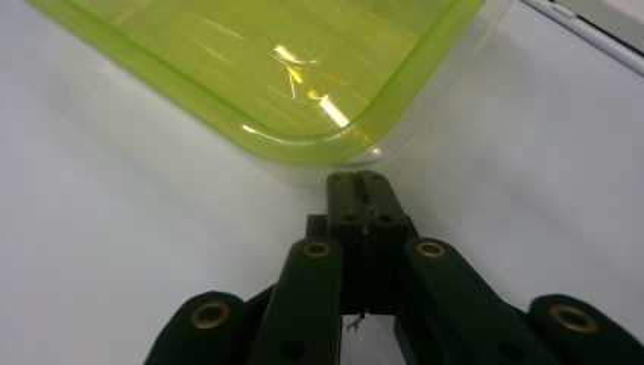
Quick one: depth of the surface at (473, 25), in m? 0.141 metres.
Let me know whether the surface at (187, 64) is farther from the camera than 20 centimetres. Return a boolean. False
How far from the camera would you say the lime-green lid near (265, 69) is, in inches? 5.3 inches.
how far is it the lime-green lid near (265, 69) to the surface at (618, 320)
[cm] 14.7 centimetres.
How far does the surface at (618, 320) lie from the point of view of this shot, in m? 0.099 metres.
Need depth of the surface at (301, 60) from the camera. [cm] 13.5 centimetres.
